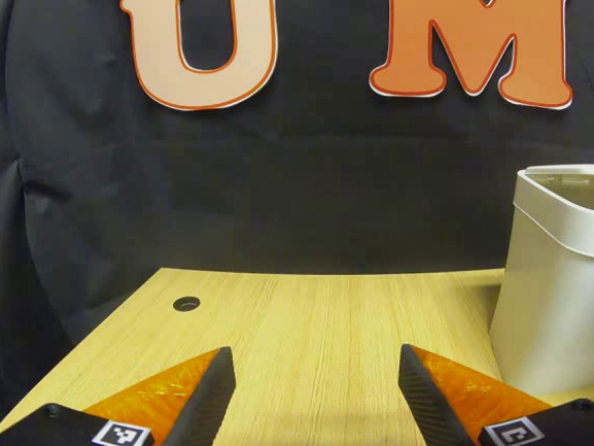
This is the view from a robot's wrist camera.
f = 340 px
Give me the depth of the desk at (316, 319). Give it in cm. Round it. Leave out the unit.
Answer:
51
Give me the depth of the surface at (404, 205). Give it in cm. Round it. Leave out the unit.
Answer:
50
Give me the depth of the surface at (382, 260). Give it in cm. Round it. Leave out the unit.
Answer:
56
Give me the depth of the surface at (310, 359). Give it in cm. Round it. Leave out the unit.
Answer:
43
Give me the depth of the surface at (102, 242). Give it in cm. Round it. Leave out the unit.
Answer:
57
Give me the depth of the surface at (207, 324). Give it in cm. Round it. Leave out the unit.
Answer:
51
